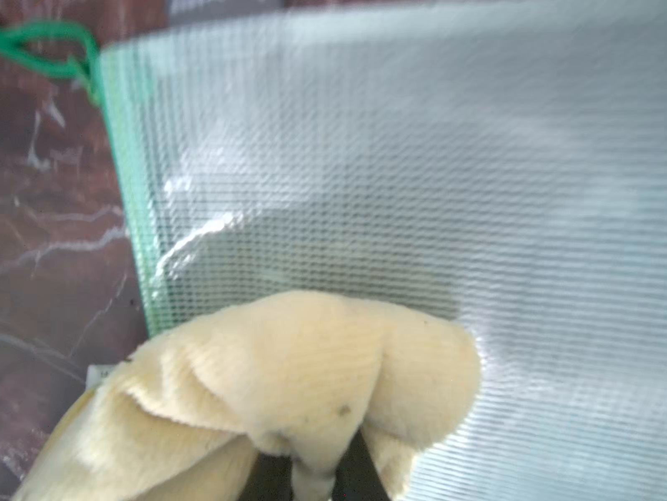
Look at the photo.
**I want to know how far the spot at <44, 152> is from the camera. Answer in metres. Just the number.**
0.101

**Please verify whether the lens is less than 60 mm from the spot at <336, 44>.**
no

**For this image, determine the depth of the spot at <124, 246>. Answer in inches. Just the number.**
4.2

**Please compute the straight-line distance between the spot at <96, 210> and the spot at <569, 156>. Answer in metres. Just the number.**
0.159

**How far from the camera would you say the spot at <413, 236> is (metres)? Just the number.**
0.091

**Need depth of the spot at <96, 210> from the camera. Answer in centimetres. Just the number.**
10.5

